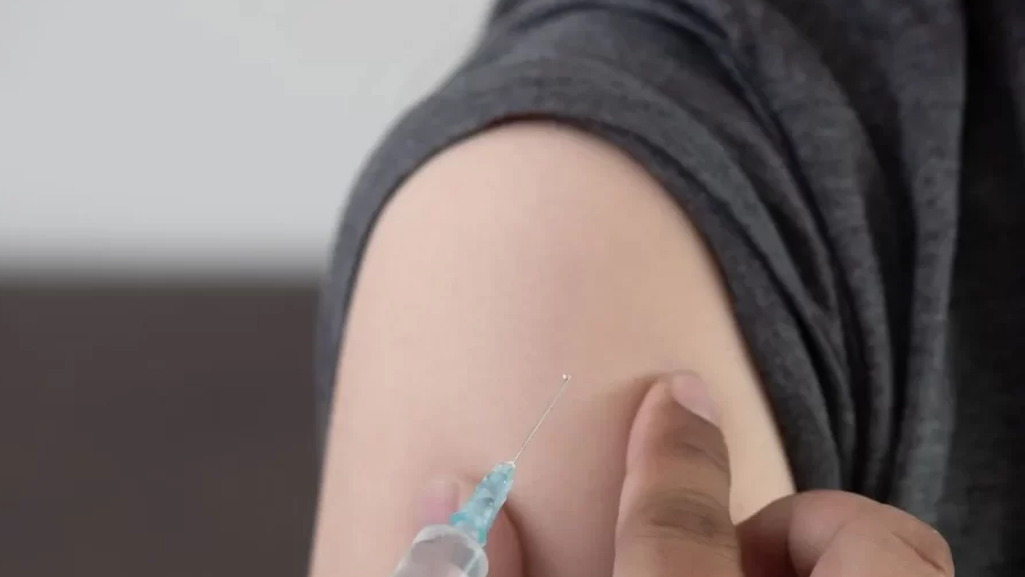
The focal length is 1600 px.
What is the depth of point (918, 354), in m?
0.322
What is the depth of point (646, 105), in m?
0.302
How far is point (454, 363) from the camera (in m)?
0.297
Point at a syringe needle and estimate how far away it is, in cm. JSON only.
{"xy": [542, 417], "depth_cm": 29.3}
